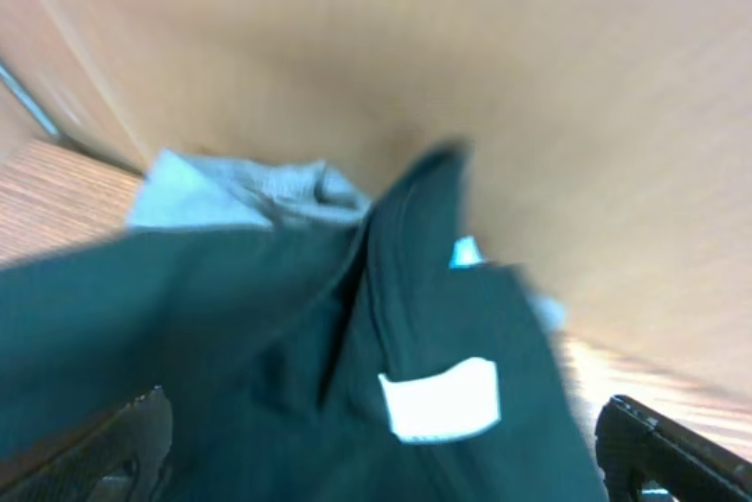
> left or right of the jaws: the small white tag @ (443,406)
Right!
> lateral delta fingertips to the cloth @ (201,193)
3.9 inches to the left, more or less.
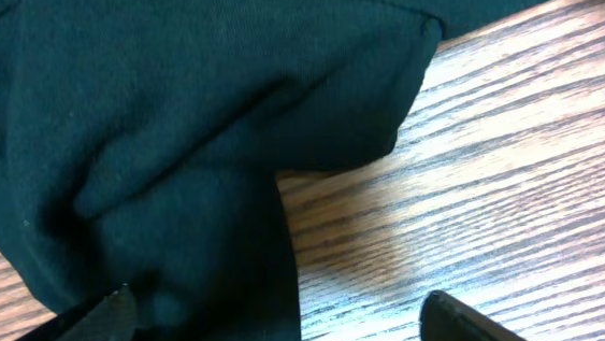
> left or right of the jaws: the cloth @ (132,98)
Left!
